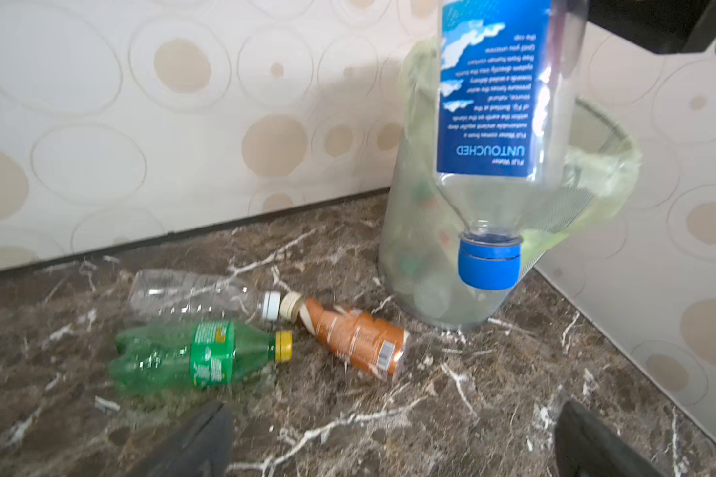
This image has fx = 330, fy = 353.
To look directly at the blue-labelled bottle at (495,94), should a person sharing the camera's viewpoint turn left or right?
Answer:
right
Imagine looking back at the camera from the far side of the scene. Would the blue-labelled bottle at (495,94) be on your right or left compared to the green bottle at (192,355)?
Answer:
left
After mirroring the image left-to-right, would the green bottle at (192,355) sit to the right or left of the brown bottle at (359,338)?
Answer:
right
